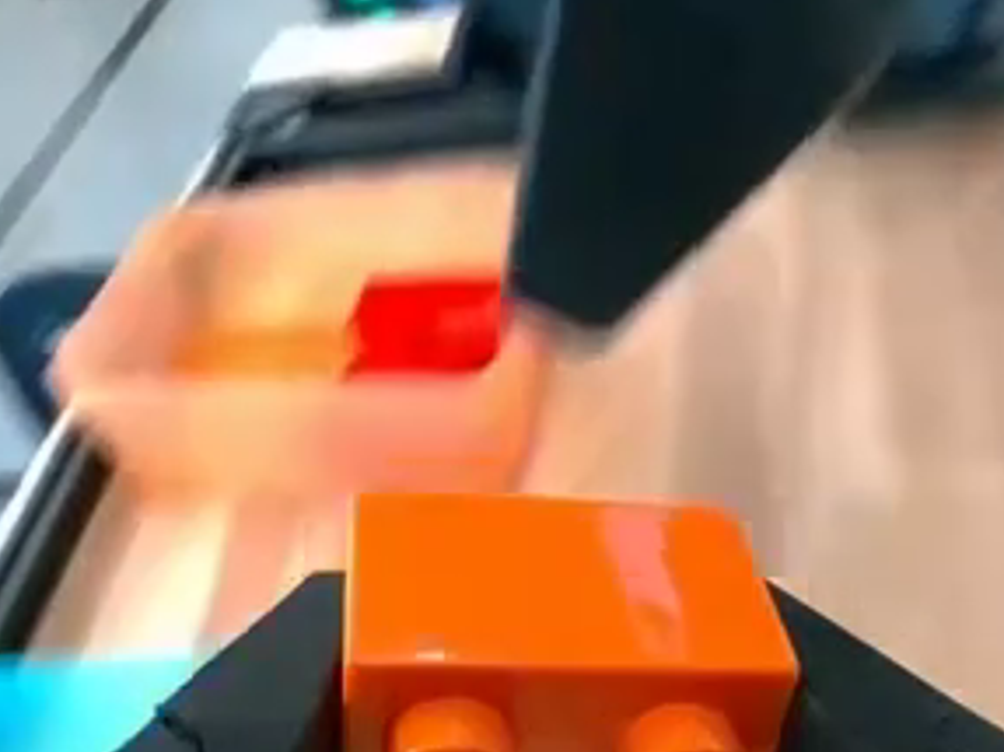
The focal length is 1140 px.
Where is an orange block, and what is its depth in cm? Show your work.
Pixel: (547, 711)
Edge pixels: (343, 721), (776, 742)
Size in pixels = √((776 - 343)² + (742 - 721)²) = 434 px
Actual size ≈ 3.1 cm
Depth = focal length · actual size / size in pixels = 1140 · 3.1 / 434 = 8.1 cm
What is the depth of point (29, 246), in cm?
256.5
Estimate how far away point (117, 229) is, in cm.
252.7
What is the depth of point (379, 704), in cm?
8.0
